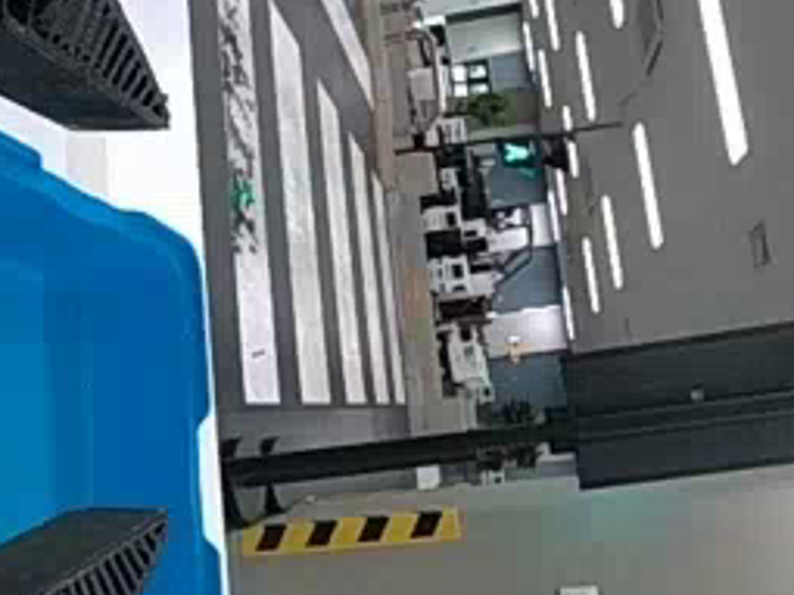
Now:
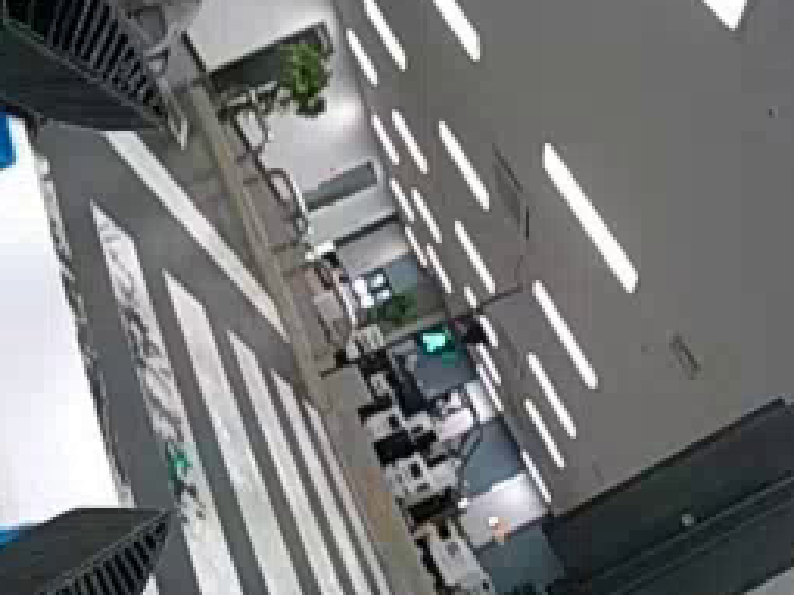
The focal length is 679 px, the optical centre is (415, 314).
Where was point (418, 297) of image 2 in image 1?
[514, 102]
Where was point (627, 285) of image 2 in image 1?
[733, 156]
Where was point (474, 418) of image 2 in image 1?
[529, 240]
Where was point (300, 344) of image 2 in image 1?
[383, 114]
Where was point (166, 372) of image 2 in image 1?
[250, 104]
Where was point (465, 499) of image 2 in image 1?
[494, 312]
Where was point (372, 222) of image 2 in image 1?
[492, 6]
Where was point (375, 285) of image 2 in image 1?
[474, 75]
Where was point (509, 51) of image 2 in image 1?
out of view
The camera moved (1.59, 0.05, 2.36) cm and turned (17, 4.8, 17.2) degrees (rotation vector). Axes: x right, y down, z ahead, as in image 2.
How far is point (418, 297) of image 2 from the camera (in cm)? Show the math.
In image 1: (514, 102)
Lens distortion: small
Corrected for the turn = (514, 102) rotated by (-17, -4.8, -17.2) degrees = (419, 298)
Parallax in x = 419 - 418 = 1 px, too small to triangulate
Estimated depth: about 838.9 cm
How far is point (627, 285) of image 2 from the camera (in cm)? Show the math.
In image 1: (733, 156)
Lens distortion: small
Corrected for the turn = (733, 156) rotated by (-17, -4.8, -17.2) degrees = (628, 287)
Parallax in y = 287 - 285 = 2 px, too small to triangulate
Estimated depth: about 466.4 cm
